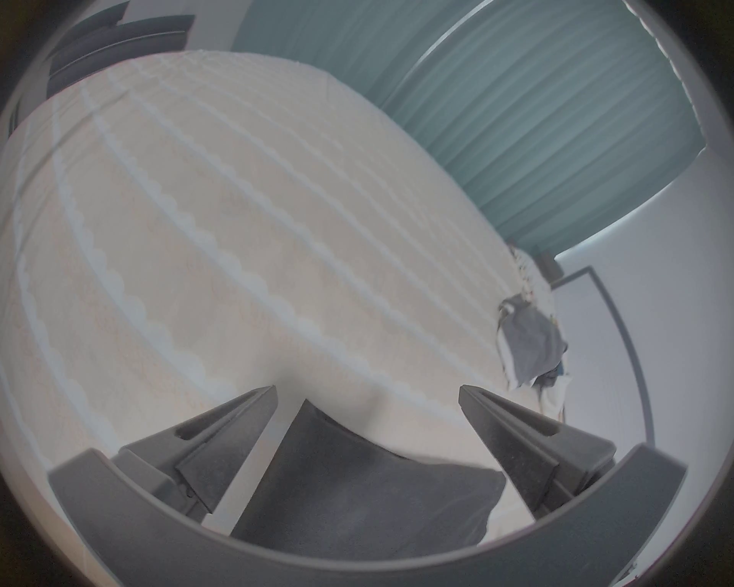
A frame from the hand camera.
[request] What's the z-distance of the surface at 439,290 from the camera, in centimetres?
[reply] About 31.2 cm
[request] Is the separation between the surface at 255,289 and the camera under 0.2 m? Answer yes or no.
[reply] Yes
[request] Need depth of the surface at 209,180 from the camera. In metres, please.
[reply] About 0.152 m
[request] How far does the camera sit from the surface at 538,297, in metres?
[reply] About 0.768 m
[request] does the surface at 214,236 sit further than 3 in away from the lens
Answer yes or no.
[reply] Yes
